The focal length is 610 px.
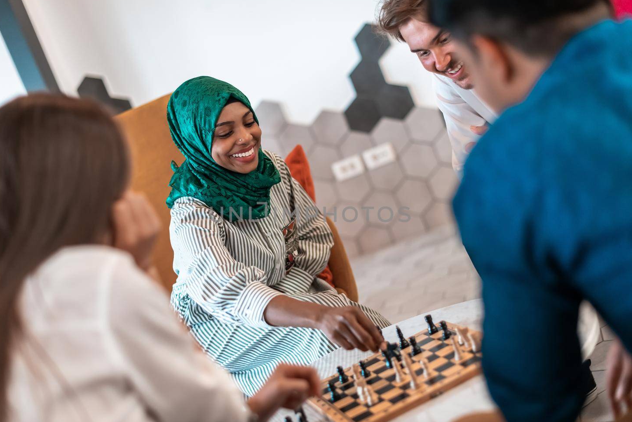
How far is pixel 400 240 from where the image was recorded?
3.72 m

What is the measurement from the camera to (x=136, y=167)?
7.63 ft

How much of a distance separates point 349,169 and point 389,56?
0.68 meters

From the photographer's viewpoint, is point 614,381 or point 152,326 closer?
point 152,326

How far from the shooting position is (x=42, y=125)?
734 millimetres

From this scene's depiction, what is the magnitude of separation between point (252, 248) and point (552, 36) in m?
1.21

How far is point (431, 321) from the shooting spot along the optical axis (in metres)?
1.44

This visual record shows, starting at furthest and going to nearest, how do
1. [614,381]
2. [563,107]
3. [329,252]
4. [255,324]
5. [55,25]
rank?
[55,25] > [329,252] > [255,324] > [614,381] > [563,107]

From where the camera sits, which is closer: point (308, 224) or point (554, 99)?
point (554, 99)

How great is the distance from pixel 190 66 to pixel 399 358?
259 centimetres

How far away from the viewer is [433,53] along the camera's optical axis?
6.31ft

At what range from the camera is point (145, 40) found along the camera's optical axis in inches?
135

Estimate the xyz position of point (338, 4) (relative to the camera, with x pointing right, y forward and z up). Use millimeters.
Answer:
(124, 3452, 1168)

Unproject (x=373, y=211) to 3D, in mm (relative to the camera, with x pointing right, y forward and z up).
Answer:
(349, 3686, -5)

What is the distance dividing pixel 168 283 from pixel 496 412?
1.68 m

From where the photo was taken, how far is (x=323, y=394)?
4.30ft

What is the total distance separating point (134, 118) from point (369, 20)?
1668mm

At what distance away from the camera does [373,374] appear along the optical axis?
1330mm

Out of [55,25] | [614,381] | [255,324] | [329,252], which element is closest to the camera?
[614,381]

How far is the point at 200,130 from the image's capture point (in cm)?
188

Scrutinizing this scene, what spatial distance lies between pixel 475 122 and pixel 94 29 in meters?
2.30

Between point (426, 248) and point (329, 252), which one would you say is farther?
point (426, 248)

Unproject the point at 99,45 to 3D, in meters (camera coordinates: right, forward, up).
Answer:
(-1.22, 3.42, 0.93)
